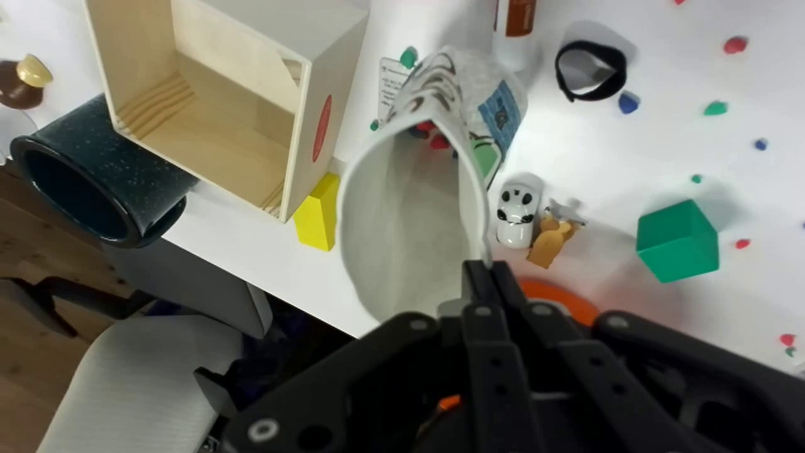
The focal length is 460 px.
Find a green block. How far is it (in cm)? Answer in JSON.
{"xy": [677, 236], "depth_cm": 24.2}
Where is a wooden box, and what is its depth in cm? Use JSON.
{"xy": [227, 71], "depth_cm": 31.3}
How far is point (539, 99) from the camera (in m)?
0.246
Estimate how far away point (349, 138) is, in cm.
31.5
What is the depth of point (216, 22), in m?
0.286
